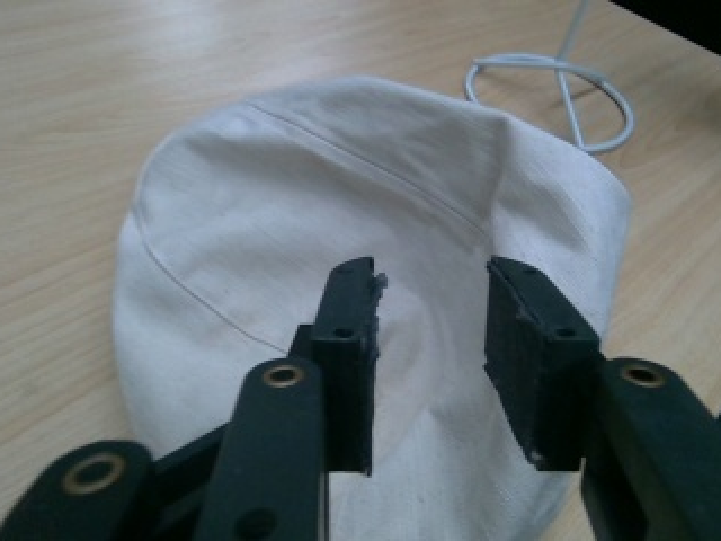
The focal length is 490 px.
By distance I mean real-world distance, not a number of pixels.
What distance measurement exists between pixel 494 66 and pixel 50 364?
1.262ft

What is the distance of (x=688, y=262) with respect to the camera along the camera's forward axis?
28.7cm

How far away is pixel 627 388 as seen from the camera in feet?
0.21

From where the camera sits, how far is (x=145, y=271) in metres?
0.22

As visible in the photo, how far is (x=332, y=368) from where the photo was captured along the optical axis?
0.250 feet

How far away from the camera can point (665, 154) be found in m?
0.36

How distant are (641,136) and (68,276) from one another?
0.40 metres

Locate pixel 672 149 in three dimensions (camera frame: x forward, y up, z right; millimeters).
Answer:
(364, 93, 240)

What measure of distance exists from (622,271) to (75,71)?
385 mm

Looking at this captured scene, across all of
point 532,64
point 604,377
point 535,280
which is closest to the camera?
point 604,377

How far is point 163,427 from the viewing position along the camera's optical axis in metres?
0.19

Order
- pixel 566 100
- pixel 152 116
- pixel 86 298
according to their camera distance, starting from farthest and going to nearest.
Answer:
1. pixel 566 100
2. pixel 152 116
3. pixel 86 298

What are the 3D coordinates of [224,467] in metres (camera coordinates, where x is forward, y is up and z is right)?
(0.054, -0.022, -0.015)

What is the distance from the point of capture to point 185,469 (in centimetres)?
6.5

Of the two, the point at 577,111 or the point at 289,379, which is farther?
the point at 577,111

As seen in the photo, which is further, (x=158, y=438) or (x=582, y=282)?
(x=158, y=438)

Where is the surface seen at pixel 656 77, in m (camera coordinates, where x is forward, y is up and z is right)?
(0.435, 0.177, 0.272)

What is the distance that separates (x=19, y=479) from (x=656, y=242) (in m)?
0.34

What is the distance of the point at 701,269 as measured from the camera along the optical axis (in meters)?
0.28

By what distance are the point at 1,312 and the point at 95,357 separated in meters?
0.05

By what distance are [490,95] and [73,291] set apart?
317mm

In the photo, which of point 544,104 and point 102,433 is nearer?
point 102,433

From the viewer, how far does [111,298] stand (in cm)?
23.5
